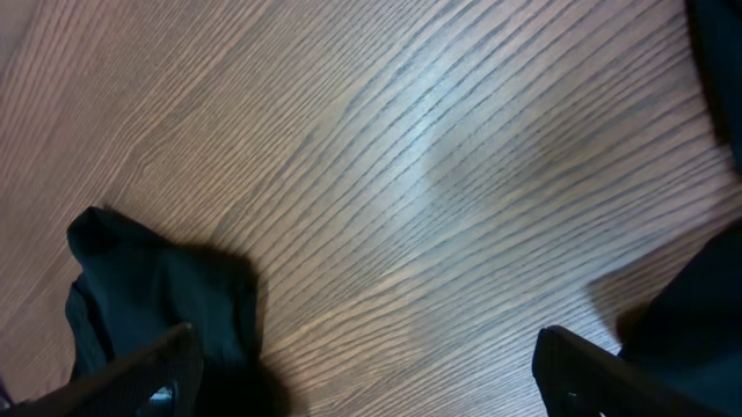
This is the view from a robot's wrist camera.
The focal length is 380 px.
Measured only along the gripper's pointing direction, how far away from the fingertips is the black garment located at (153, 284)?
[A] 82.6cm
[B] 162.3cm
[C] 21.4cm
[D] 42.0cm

C

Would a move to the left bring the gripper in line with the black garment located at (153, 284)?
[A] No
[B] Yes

B

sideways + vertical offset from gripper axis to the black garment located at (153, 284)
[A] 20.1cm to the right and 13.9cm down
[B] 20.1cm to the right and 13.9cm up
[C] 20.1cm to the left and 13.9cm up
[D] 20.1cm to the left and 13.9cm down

D

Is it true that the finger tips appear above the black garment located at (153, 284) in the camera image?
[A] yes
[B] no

B

